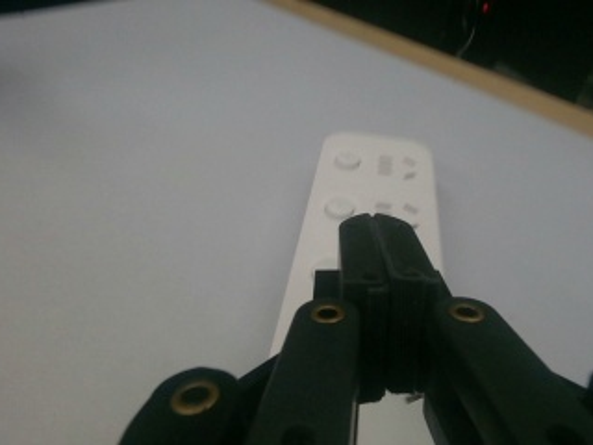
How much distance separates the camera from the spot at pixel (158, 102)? It's roughly 33.9 centimeters from the lens.
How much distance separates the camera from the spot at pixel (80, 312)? It's roughly 19.7 centimeters from the lens.
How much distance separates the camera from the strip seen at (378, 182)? It's roughly 22.5 centimeters from the lens.
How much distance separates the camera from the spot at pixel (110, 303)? It's roughly 20.1 centimeters from the lens.
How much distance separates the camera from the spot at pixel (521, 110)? It's roughly 34.8 centimeters from the lens.
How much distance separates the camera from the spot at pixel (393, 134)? It's roughly 31.5 centimeters from the lens.
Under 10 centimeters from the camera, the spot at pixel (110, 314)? no
